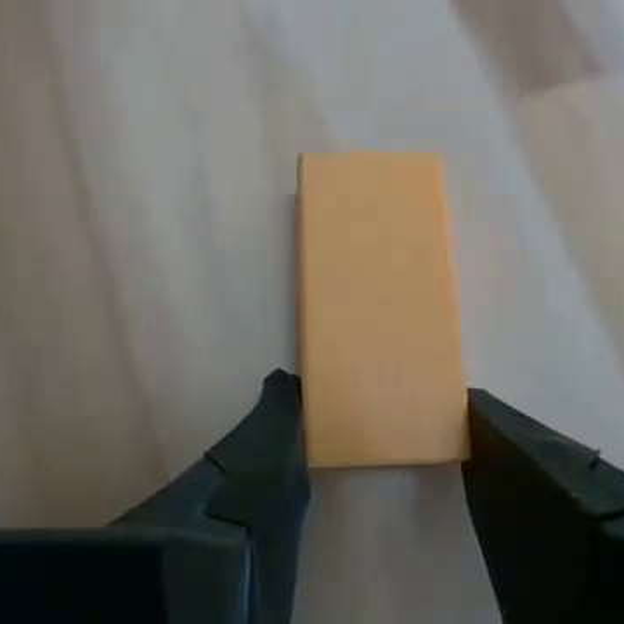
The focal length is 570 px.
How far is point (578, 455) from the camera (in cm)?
7.7
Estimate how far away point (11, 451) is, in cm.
10.5
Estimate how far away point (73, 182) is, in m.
0.121
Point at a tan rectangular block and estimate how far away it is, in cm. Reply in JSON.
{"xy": [382, 371], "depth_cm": 9.7}
